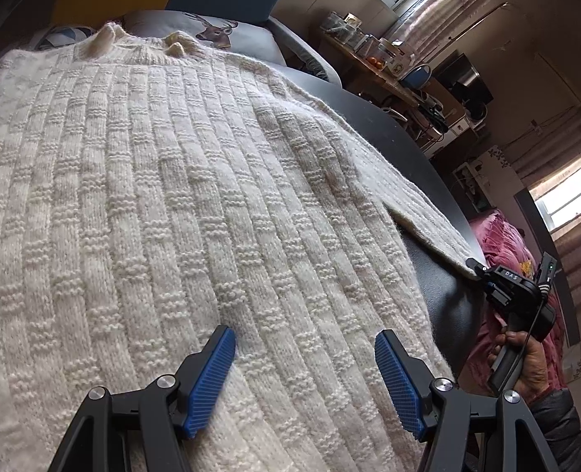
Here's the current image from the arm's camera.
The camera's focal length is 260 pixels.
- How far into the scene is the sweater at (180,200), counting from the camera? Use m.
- ~0.137 metres
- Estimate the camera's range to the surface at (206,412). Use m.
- ~0.074 metres
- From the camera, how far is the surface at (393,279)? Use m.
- ~0.192 metres
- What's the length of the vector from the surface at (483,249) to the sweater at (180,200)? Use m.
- ~0.991 metres
